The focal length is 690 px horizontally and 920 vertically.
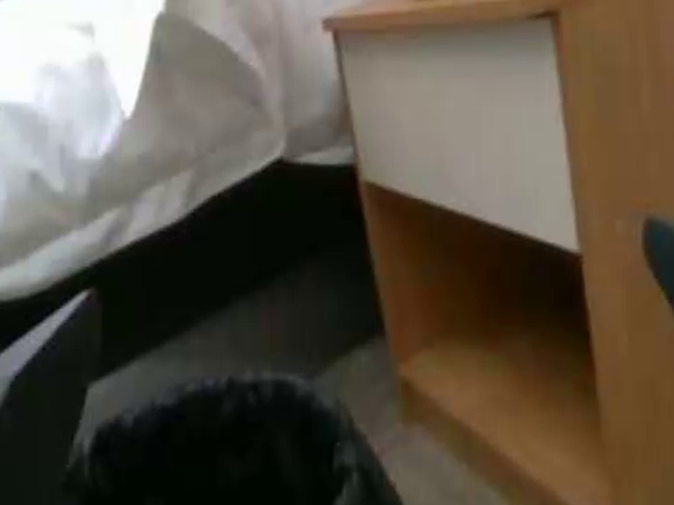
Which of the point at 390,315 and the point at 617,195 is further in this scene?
the point at 390,315

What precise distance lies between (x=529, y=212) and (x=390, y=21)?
203 mm

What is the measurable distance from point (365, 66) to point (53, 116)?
0.344 m

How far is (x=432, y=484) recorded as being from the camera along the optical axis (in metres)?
0.842

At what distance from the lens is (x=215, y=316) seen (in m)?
0.941

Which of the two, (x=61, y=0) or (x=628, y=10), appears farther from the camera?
(x=61, y=0)

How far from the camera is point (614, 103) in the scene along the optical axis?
0.531m

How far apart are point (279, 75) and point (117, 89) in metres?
0.185

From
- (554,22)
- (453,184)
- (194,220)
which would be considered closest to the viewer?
(554,22)

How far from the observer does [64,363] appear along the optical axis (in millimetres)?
113

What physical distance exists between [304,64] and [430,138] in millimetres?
229

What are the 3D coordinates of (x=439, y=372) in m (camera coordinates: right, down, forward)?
(0.132, 0.113, 0.899)

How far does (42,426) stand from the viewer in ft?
0.344

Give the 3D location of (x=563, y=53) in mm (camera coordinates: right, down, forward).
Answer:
(169, -112, 502)

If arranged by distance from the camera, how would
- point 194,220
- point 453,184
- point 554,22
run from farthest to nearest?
point 194,220 → point 453,184 → point 554,22

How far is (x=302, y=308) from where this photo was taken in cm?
104.1

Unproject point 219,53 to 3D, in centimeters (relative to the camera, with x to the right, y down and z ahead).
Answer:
(-12.6, -16.1, 72.1)

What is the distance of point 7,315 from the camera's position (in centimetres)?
76.6

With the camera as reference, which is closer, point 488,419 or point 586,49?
point 586,49

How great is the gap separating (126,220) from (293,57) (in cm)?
24.7

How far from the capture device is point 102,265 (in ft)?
2.644

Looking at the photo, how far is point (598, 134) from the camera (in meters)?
0.528

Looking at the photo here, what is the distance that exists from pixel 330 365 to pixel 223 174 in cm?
36.3
